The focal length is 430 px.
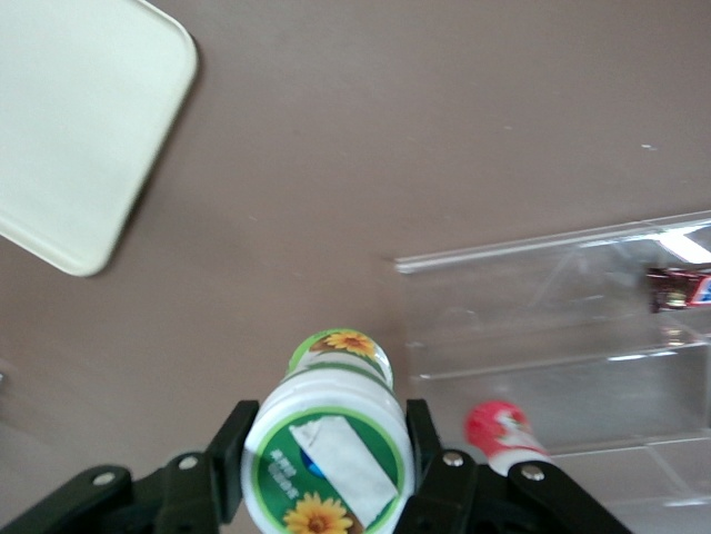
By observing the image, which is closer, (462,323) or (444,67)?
(444,67)

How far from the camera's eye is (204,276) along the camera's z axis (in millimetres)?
432

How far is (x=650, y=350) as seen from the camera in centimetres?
41.6

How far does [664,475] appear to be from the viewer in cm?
44.3

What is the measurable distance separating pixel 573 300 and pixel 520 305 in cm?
5.1

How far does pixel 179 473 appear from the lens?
10.1 centimetres

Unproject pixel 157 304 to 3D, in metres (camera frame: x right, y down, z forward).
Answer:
(-0.211, 0.038, 0.442)

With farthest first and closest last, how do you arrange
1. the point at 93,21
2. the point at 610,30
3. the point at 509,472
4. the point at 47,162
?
1. the point at 47,162
2. the point at 93,21
3. the point at 610,30
4. the point at 509,472

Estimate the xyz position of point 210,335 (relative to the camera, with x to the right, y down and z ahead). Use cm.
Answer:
(-15.7, 7.1, 44.6)

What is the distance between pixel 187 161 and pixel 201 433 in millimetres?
293

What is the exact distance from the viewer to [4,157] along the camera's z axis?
0.416 metres

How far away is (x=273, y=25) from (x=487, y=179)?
0.235m

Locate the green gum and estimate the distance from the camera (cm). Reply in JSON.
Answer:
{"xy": [328, 445], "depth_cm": 12.7}

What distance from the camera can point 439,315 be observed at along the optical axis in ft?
1.390

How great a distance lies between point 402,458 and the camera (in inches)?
5.02

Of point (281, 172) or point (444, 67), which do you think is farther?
point (281, 172)

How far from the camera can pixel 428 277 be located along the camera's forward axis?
0.416 metres

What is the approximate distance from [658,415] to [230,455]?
47.2 centimetres
